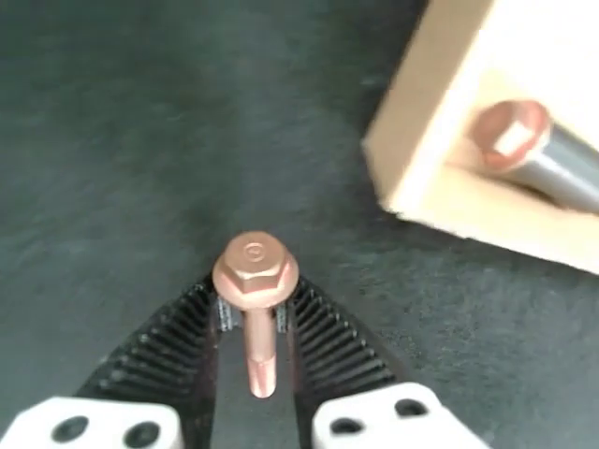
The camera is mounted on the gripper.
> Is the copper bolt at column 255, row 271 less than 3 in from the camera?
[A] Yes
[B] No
[B]
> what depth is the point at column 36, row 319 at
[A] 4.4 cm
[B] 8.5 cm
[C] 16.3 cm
[C]
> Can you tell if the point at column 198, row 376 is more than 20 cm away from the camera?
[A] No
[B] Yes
[A]
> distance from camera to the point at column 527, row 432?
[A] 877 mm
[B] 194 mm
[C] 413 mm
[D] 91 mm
[B]
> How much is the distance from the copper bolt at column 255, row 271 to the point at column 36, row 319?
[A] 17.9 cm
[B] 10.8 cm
[B]
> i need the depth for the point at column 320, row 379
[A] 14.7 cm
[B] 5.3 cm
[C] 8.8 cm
[C]
